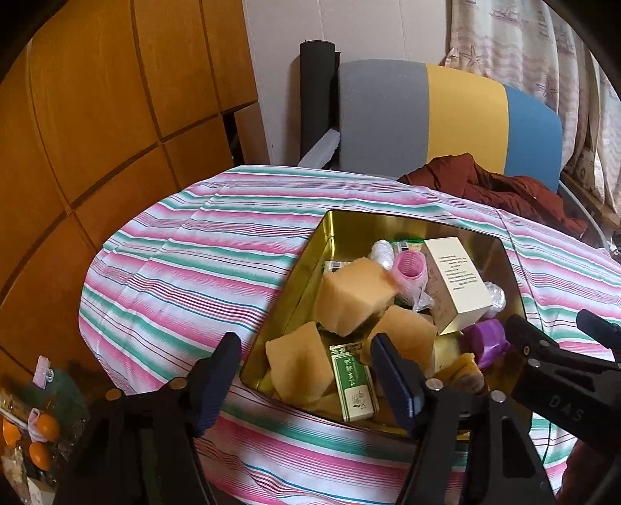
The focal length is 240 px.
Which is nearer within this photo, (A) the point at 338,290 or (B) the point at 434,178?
(A) the point at 338,290

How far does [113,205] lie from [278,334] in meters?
0.616

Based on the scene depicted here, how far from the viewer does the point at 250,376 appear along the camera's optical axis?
19.9 cm

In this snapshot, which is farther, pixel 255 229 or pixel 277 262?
pixel 255 229

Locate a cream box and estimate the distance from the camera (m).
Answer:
(454, 288), 0.200 m

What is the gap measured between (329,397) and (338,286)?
107mm

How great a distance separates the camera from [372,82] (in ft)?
2.387

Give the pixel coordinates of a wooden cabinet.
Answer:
[97,97]

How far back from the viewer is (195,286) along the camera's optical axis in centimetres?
34.1

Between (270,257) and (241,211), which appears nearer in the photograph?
(270,257)

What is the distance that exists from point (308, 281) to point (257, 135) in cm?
120.1

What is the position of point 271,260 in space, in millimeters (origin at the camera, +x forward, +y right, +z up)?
(360, -52, 16)

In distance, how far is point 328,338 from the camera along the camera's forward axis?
0.824 ft

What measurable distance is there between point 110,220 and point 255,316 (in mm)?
561

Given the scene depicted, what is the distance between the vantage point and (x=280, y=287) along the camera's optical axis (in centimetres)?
32.1

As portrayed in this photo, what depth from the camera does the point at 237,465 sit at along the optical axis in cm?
16.5

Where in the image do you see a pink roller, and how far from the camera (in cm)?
(410, 272), 21.9 cm

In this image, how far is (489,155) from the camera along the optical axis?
693mm

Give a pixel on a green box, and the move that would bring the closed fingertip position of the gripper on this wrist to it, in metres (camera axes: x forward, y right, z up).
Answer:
(353, 382), offset (0.054, 0.041, -0.059)

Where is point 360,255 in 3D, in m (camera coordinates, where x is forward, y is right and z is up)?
(0.346, 0.082, 0.024)

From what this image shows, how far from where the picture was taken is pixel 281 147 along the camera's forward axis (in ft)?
4.318

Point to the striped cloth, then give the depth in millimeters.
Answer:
[186, 256], 394 millimeters

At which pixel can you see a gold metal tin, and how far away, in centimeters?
[406,222], 31.8 centimeters
